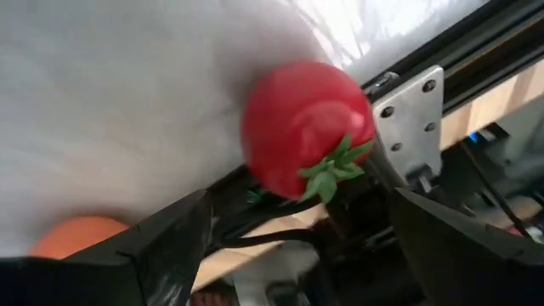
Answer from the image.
Between the red toy tomato @ x=303, y=127 and the metal bracket @ x=408, y=115, which is at greater depth?
=> metal bracket
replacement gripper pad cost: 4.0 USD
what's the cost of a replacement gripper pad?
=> 4.0 USD
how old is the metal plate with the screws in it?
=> Can't tell the plate's age from a photo.
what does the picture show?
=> A close-up from a gripper camera of a red tomato-like item with a green top by the edge of a pale shiny surface, next to black rails and a metal plate, with part of an orange object at lower left.
How far is the spot at pixel x=212, y=167 from the metal bracket @ x=408, y=115 in mm? Number only.
=> 151
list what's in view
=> A red tomato with a green leafy top, part of an orange round object, a silver metal plate with screws, black rails, dark gripper fingers, a black cable and a pale shiny surface.
